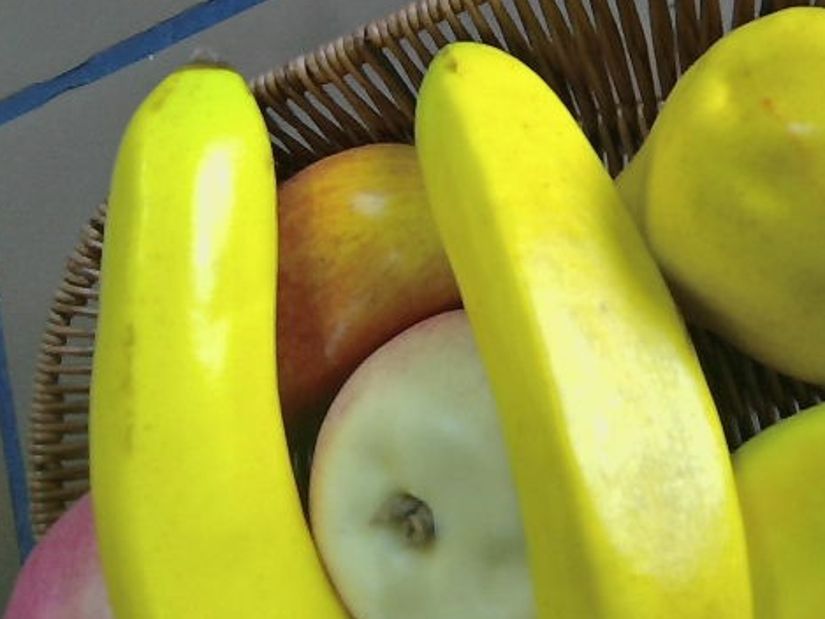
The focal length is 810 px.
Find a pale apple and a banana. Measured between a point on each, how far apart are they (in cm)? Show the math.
Pale apple: at (416, 524), depth ~ 16.7 cm
Banana: at (620, 459), depth ~ 13.7 cm
Offset across the image ~ 4.4 cm
Depth offset = 16.7 - 13.7 = 3.0 cm
Straight-line distance = sqrt(offset across the image**2 + depth offset**2) = sqrt(4.4**2 + 3.0**2) = 5.3 cm
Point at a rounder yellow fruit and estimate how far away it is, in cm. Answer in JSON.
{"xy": [803, 187], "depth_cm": 13.9}
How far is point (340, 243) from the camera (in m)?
0.200
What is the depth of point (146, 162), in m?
0.177
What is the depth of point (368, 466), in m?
0.172
